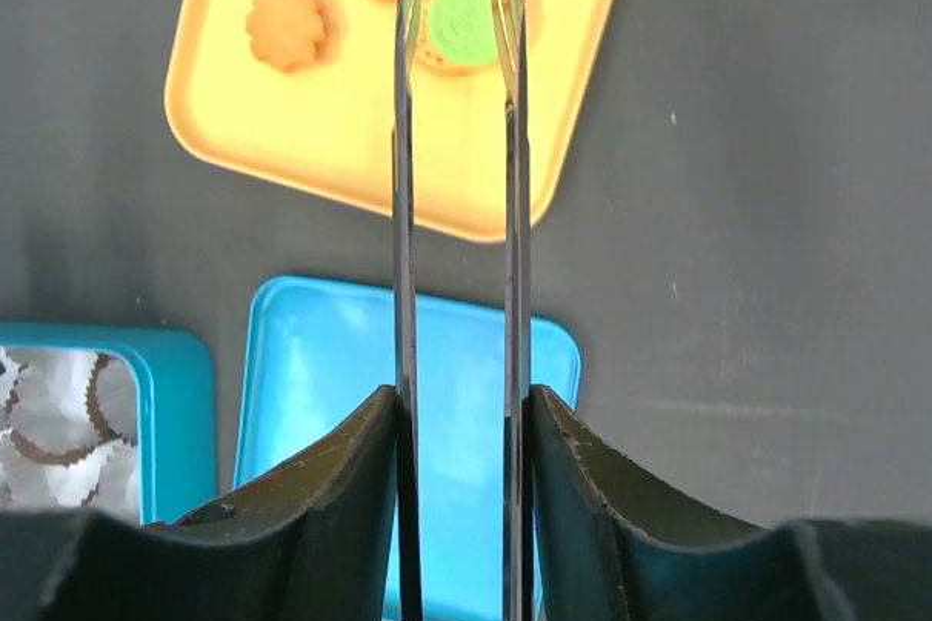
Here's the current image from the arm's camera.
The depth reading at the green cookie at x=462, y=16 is 0.298 m.
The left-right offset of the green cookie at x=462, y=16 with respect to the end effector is 0.004 m left.
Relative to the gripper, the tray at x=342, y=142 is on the left.
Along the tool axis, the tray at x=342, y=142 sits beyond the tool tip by 0.200 m.
